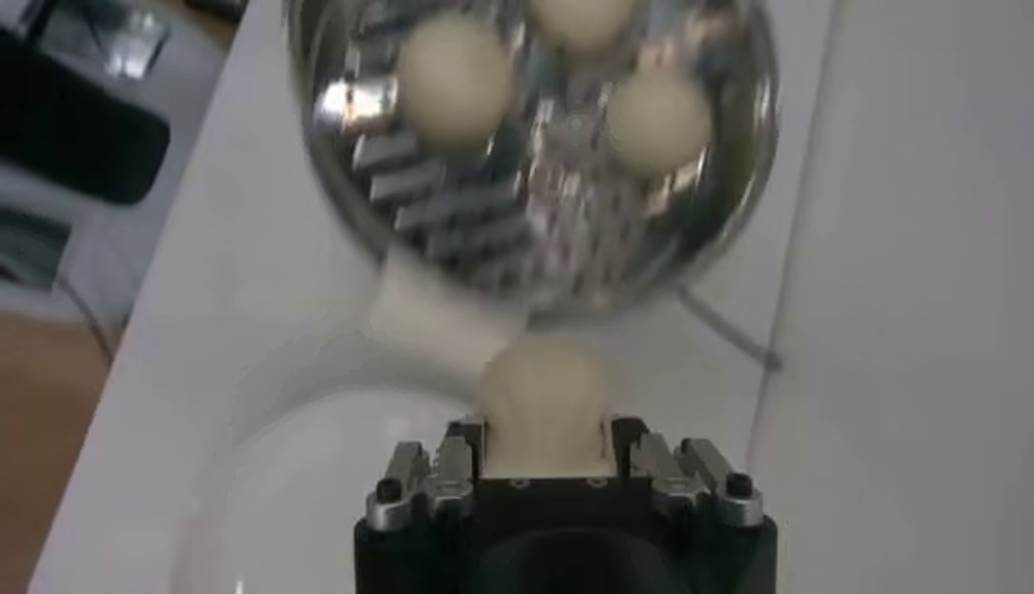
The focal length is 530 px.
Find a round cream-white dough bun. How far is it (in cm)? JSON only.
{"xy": [658, 108], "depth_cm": 33.7}
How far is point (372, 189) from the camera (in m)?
0.335
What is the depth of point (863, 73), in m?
0.600
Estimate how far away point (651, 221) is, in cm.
38.0
